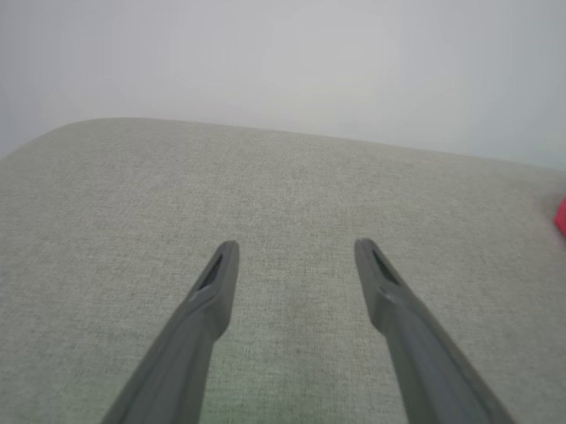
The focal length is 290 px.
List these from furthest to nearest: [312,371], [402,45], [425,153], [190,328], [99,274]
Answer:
[402,45]
[425,153]
[99,274]
[312,371]
[190,328]

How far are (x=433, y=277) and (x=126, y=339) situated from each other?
18.9 centimetres

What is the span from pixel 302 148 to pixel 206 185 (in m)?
0.124

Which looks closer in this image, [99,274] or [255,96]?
[99,274]

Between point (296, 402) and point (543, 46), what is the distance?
62.5 centimetres

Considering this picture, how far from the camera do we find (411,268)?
20.0 cm

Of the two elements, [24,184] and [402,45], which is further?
[402,45]

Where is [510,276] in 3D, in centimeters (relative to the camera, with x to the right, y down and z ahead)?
(16.2, 4.6, 20.0)

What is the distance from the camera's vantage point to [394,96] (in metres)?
0.490

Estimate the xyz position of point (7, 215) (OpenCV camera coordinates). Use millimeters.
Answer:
(-214, 3, 232)

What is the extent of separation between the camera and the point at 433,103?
1.629 feet

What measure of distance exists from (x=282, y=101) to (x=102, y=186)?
0.331 m

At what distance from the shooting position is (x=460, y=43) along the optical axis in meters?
0.437

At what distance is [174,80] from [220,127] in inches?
7.31

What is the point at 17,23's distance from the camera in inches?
16.85

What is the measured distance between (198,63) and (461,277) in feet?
1.531

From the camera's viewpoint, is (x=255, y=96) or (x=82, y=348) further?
(x=255, y=96)

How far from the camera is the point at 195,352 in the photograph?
69 mm

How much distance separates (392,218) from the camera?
240 millimetres

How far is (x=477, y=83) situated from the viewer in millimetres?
473

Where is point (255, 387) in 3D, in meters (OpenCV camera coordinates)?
(-0.013, 0.085, 0.144)

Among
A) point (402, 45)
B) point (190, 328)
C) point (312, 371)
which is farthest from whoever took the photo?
point (402, 45)

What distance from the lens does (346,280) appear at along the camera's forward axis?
0.625 feet
